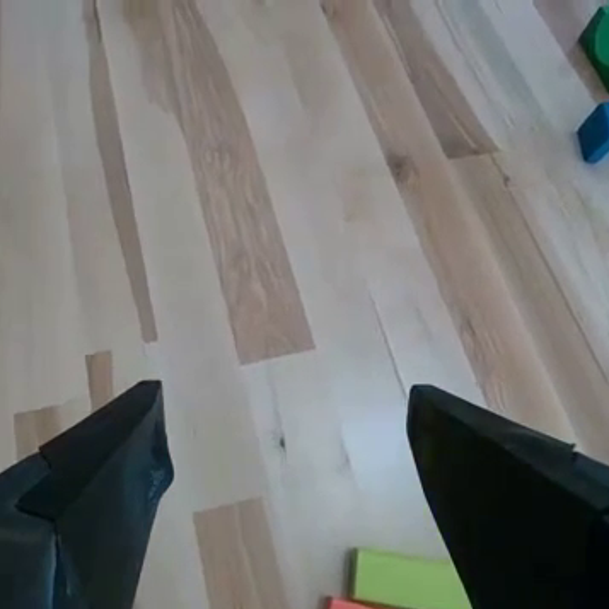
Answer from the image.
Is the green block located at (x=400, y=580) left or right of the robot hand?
Right, that's it.

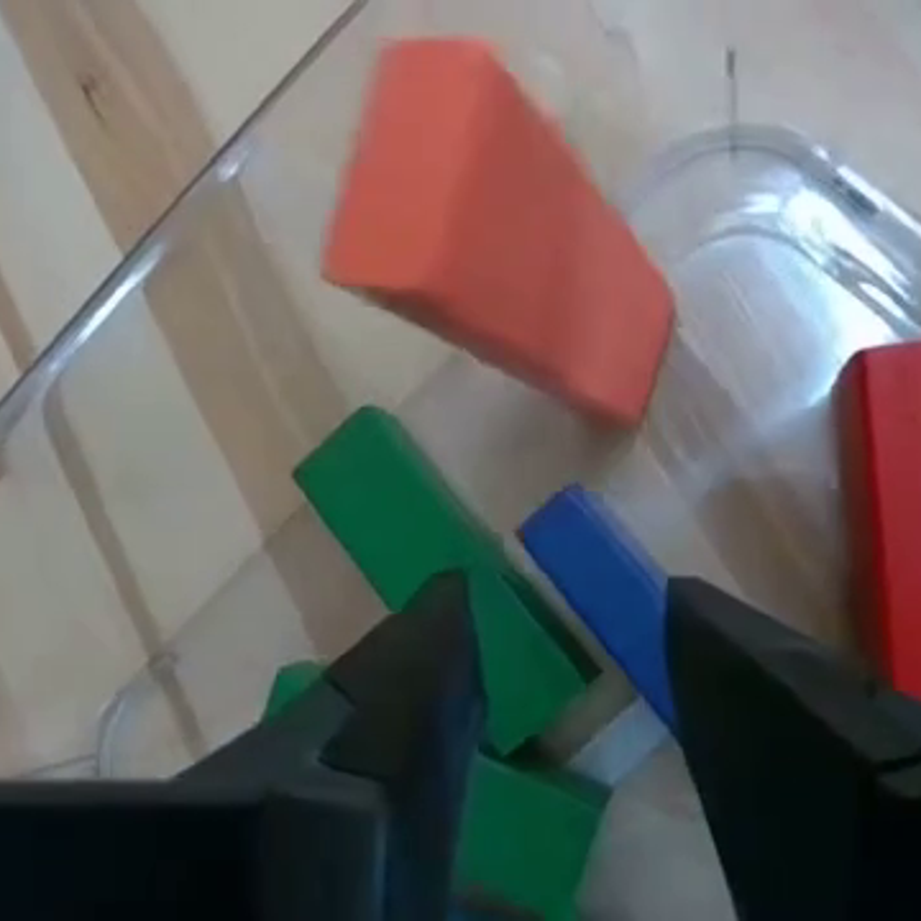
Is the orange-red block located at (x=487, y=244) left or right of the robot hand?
Left, that's it.

